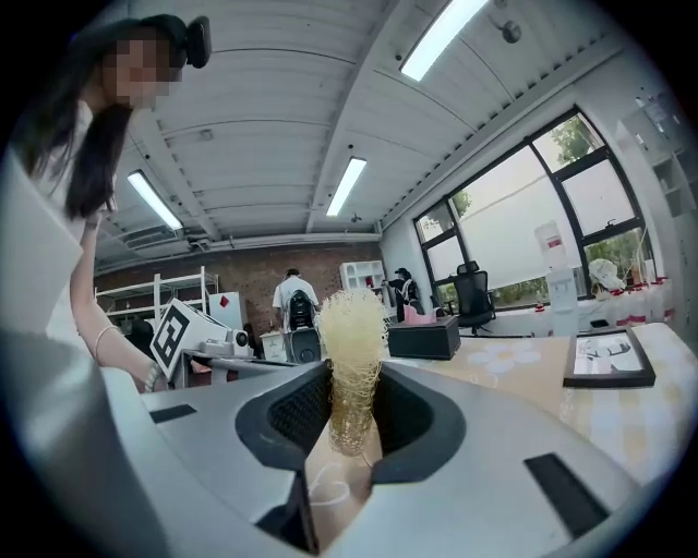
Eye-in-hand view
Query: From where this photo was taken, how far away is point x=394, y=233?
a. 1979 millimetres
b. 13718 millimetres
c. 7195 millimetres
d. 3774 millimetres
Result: d
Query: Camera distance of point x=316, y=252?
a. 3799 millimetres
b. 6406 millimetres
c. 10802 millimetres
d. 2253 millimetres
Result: a
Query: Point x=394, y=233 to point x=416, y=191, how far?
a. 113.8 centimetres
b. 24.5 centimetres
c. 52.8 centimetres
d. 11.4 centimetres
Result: a
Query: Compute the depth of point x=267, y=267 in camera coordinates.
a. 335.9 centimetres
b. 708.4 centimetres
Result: a
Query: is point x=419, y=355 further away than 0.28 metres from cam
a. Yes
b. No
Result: a
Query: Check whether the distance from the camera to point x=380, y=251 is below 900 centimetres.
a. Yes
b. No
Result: a
